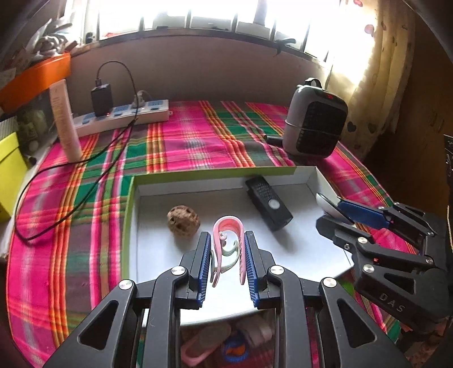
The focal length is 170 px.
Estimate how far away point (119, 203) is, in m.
0.181
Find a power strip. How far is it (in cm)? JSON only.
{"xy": [122, 116], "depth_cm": 28.8}
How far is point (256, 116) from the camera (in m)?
0.408
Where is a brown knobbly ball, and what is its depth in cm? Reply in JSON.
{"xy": [183, 223], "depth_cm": 15.4}
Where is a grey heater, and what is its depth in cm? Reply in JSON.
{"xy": [314, 124], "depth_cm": 24.7}
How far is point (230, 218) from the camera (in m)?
0.121
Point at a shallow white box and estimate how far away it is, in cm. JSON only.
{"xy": [215, 171], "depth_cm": 19.3}
